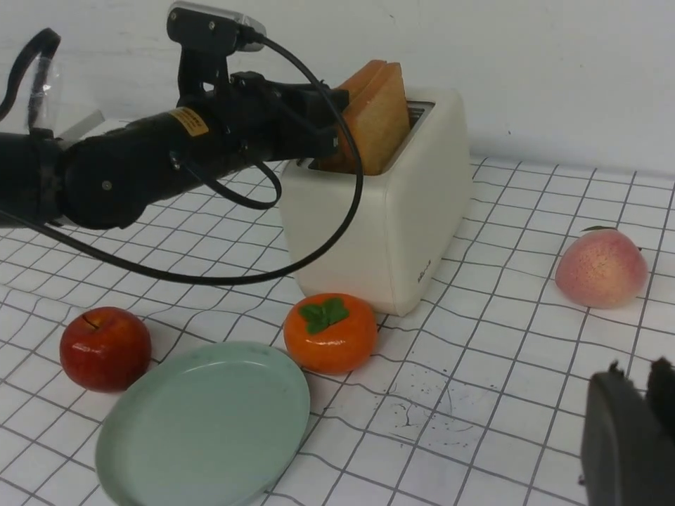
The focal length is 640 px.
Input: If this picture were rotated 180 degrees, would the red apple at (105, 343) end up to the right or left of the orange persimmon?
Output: Right
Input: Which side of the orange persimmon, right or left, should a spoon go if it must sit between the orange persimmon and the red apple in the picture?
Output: Left
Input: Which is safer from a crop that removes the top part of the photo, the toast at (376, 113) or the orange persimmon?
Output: The orange persimmon
